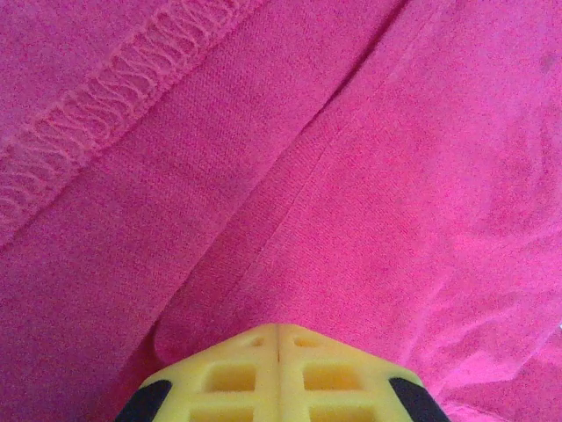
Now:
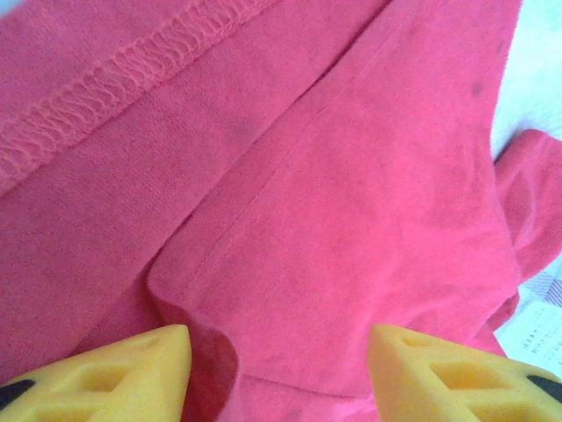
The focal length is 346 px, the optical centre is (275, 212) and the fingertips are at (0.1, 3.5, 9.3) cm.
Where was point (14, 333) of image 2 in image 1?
out of view
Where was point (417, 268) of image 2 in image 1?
[471, 282]
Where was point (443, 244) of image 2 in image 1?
[502, 252]
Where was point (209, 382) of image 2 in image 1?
out of view
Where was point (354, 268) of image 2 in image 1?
[396, 295]
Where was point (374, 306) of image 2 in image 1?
[421, 328]
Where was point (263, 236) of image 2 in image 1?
[282, 279]
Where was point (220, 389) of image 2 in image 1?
out of view
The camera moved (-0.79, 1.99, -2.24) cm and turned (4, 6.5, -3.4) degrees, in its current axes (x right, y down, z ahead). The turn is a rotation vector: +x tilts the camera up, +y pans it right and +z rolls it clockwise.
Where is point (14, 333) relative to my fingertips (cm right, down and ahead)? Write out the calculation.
Same point in image 1: out of view, so can't triangulate
Depth by eye ≈ 7.4 cm
Right of the camera = (x - centre x) * depth / focal length = (14 - 275) * 7.4 / 346 = -5.6 cm
Down from the camera = (y - centre y) * depth / focal length = (333 - 212) * 7.4 / 346 = 2.6 cm
Offset = (right, down, depth) - fingertips = (-5.6, 2.6, 7.4) - (0.1, 3.5, 9.3) = (-5.7, -0.9, -1.9) cm
If I closed now, would that point be between the fingertips? no
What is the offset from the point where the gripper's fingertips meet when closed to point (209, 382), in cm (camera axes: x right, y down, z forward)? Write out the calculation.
Same point in image 1: out of view, so can't triangulate
Depth by eye ≈ 9.7 cm
Right of the camera = (x - centre x) * depth / focal length = (209 - 275) * 9.7 / 346 = -1.9 cm
Down from the camera = (y - centre y) * depth / focal length = (382 - 212) * 9.7 / 346 = 4.8 cm
Offset = (right, down, depth) - fingertips = (-1.9, 4.8, 9.7) - (0.1, 3.5, 9.3) = (-2.0, 1.3, 0.4) cm
If I closed now, would that point be between the fingertips? maybe
